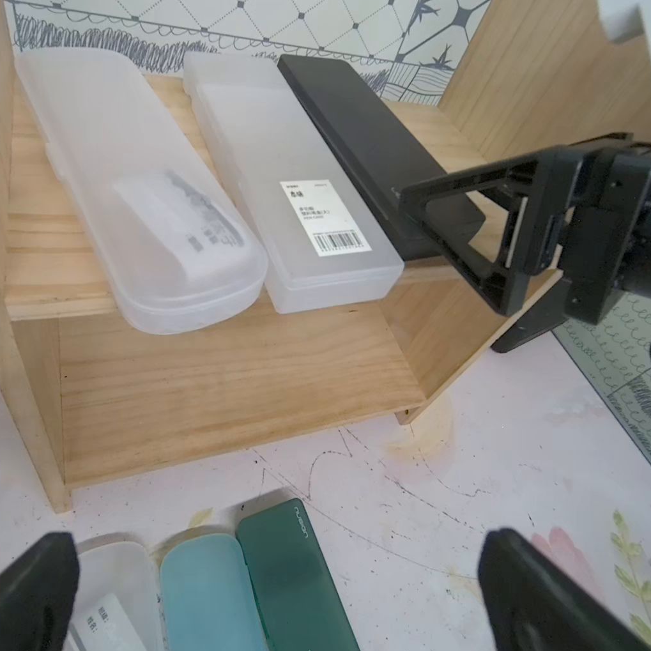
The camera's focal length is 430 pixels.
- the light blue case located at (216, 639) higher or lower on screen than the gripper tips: lower
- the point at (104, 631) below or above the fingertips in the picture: below
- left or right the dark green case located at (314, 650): right
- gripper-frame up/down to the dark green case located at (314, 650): down by 31 centimeters
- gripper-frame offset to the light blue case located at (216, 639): left by 5 centimeters; down by 30 centimeters; forward by 14 centimeters
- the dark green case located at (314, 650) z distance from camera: 36 centimeters
